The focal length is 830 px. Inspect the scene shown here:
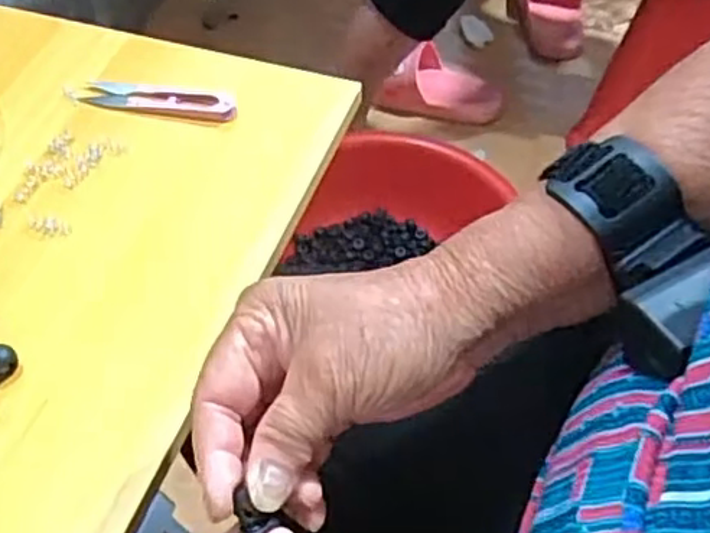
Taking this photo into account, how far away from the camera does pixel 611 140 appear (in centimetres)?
33.6

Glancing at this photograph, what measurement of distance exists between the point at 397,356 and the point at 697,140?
5.28 inches

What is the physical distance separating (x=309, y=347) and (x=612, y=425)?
0.367 feet

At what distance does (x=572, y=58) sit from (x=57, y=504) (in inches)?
46.21

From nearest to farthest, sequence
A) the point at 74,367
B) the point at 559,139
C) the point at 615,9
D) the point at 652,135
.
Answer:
the point at 652,135 < the point at 74,367 < the point at 559,139 < the point at 615,9

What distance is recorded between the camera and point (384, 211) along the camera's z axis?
1113 millimetres

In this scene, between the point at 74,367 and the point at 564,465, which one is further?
the point at 74,367

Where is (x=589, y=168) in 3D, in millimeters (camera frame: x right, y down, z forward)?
(87, -37, 328)

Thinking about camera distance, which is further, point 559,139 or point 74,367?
point 559,139

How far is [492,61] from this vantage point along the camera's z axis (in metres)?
1.402

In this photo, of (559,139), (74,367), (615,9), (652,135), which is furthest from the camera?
(615,9)

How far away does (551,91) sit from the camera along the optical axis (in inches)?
51.79

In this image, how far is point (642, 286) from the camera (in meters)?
0.310

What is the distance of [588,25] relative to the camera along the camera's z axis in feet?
4.747

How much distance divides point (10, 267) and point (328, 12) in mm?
1155

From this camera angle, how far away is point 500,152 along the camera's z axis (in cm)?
125.0

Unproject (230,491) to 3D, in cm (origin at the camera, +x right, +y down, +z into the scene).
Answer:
(-4.5, 8.1, 29.7)

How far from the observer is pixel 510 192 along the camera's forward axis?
3.602 feet

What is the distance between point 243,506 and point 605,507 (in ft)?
0.406

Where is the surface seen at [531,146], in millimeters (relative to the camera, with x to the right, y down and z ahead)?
(251, -173, 1248)

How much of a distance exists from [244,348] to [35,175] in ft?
0.778

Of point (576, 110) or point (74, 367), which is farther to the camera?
point (576, 110)

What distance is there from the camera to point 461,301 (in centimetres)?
31.8
